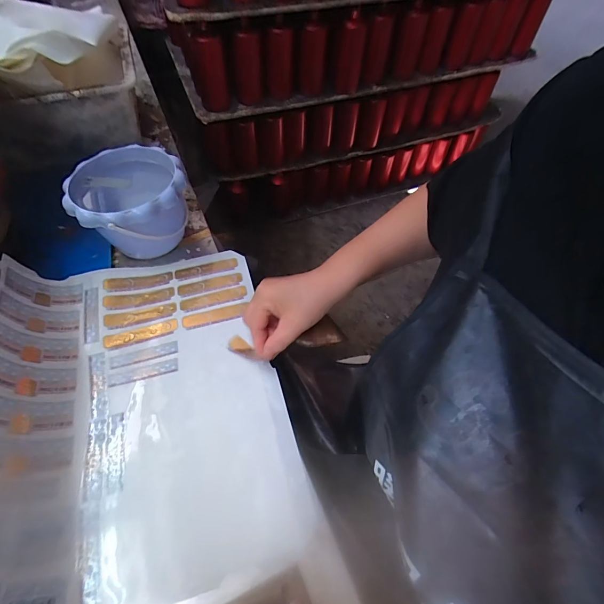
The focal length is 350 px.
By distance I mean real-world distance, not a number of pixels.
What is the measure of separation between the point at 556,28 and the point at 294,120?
0.98m

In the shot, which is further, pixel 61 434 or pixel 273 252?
pixel 273 252

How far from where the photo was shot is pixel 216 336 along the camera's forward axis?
463mm

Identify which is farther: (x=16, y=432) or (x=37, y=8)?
(x=37, y=8)

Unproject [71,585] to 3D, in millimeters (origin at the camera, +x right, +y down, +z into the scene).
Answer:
(-213, 261, 320)

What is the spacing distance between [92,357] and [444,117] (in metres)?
1.43

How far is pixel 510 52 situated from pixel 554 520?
1531 millimetres

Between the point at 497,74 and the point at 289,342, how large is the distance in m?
1.43

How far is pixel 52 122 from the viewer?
0.57m

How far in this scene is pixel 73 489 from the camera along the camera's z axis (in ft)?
1.17

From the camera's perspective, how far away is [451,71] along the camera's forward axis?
3.832ft

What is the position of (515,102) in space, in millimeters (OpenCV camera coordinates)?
(857, -801, 1394)

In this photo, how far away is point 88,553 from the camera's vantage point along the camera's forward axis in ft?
1.08

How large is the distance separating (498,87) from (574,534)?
159.0 centimetres

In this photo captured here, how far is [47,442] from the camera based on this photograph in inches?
14.33

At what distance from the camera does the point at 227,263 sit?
529 millimetres

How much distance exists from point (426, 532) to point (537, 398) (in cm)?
11.5

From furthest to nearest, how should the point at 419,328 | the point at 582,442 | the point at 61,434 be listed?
1. the point at 61,434
2. the point at 419,328
3. the point at 582,442

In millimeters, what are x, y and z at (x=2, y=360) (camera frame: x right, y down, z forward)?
(-322, 63, 374)

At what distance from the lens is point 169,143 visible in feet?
2.33

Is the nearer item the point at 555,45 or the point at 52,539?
the point at 52,539

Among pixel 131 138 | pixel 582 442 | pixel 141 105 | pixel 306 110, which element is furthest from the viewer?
pixel 306 110

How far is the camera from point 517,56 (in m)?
1.23
